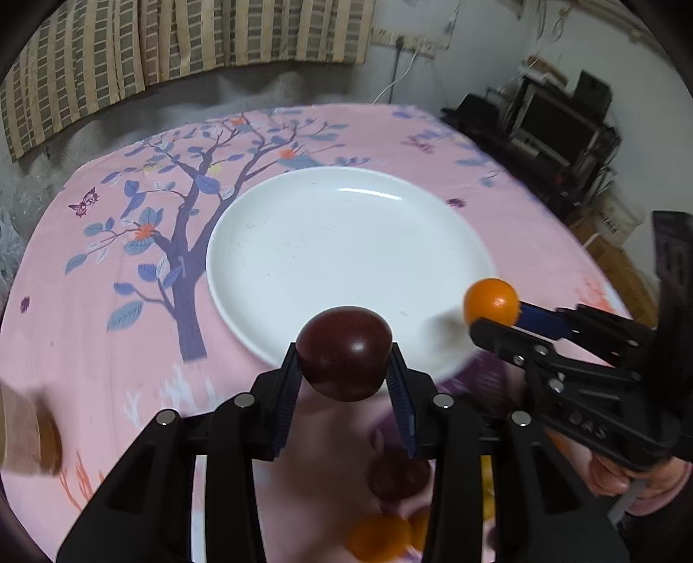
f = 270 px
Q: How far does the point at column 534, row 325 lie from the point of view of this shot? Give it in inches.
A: 5.8 in.
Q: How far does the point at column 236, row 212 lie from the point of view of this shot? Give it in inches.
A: 9.2 in.
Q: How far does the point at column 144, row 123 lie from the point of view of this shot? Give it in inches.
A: 24.9 in.
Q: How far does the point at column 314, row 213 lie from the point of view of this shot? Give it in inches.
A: 10.9 in.
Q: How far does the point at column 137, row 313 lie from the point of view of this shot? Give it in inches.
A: 7.3 in.
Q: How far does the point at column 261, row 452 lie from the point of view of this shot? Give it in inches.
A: 2.4 in.
